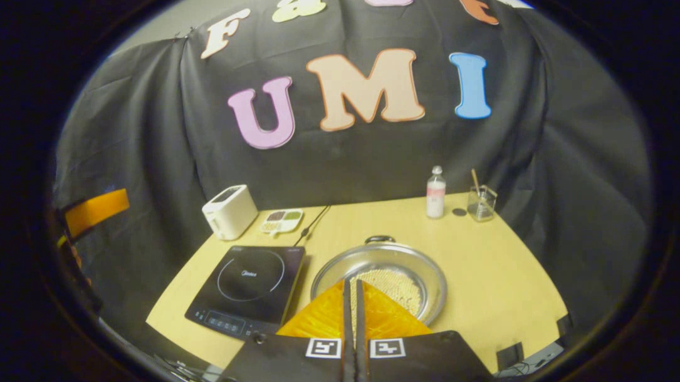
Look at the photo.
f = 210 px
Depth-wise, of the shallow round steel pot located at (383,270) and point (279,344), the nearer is point (279,344).
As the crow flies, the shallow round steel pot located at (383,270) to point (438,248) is 18.2 cm.
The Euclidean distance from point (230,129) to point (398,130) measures 64.8 cm.
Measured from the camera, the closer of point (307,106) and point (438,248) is point (438,248).
